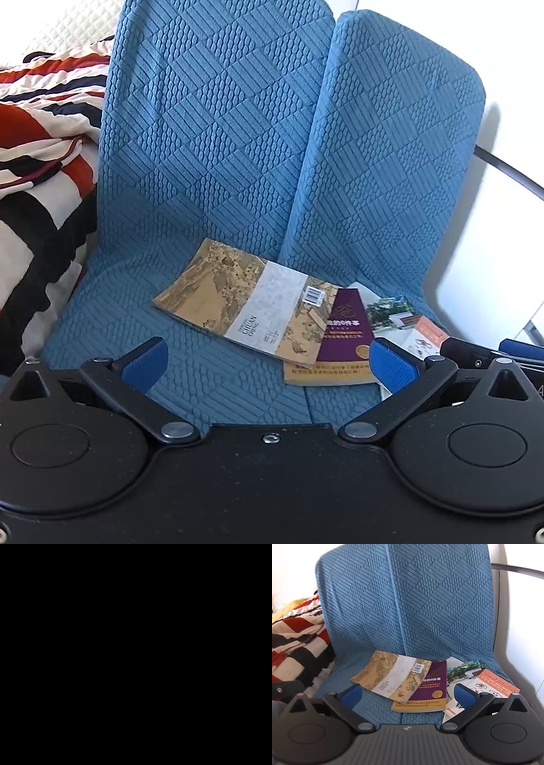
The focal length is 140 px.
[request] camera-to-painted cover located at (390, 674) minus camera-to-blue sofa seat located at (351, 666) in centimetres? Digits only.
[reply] -9.3
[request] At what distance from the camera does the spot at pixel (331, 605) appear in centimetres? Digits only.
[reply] 50.2
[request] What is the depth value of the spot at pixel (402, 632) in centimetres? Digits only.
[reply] 46.8
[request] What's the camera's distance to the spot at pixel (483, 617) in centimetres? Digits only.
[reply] 41.7
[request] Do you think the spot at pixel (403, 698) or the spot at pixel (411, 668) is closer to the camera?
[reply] spot at pixel (403, 698)
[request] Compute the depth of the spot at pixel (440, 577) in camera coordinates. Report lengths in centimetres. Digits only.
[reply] 37.7
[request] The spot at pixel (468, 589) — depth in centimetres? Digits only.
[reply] 38.3
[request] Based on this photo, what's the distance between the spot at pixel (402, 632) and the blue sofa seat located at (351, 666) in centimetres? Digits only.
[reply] 27.9
